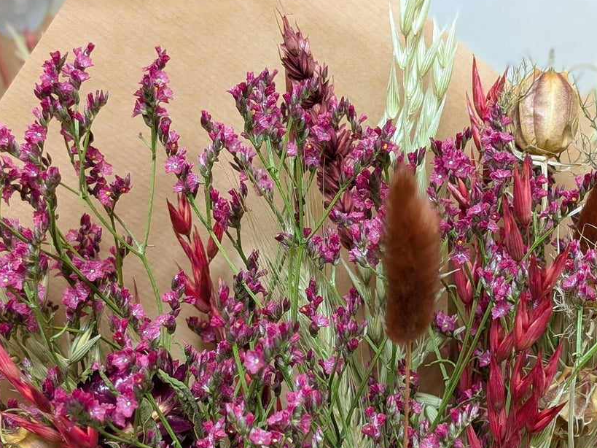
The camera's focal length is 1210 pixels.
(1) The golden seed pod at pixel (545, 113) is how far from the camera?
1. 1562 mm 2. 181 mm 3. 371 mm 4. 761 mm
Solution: 3
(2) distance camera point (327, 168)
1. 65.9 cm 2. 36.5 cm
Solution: 2
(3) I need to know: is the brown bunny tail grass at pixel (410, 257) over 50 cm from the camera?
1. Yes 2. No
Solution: 2
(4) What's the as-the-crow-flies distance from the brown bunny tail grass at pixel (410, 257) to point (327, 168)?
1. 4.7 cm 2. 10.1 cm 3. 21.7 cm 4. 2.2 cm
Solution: 2
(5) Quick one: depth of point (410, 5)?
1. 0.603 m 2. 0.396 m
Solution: 2
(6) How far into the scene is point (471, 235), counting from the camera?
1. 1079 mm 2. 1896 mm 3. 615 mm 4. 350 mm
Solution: 4
